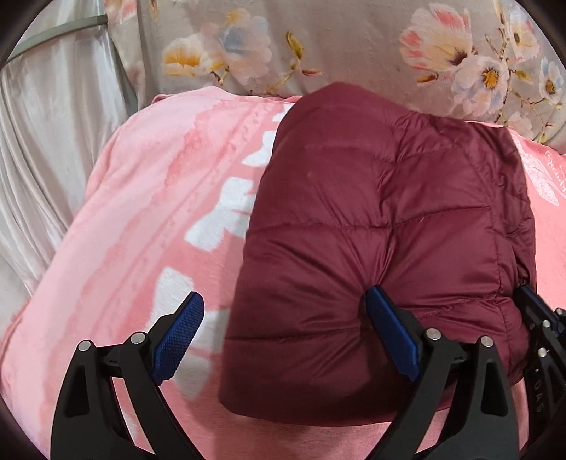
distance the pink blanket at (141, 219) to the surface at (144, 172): 4.5 inches
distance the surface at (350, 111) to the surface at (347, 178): 3.4 inches
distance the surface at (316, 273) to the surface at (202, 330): 4.4 inches
